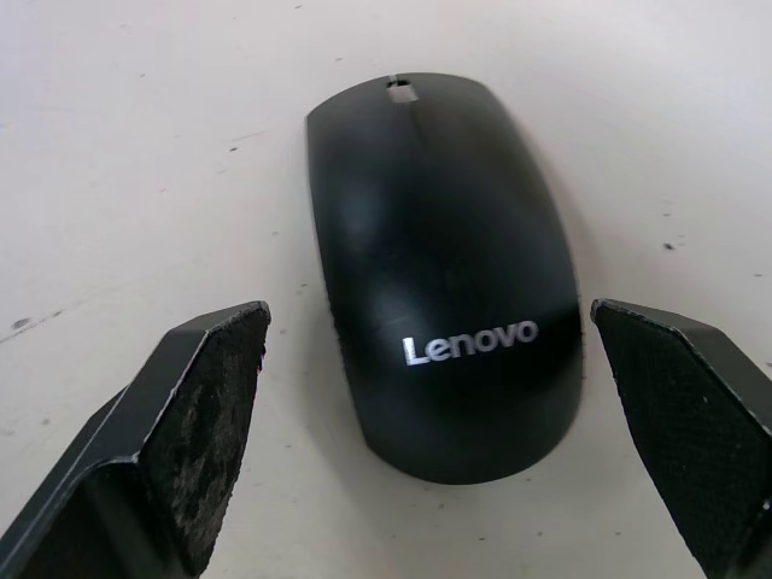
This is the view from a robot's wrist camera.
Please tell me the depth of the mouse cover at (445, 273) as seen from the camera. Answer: approximately 9.7 cm
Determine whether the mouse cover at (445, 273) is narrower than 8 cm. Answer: yes
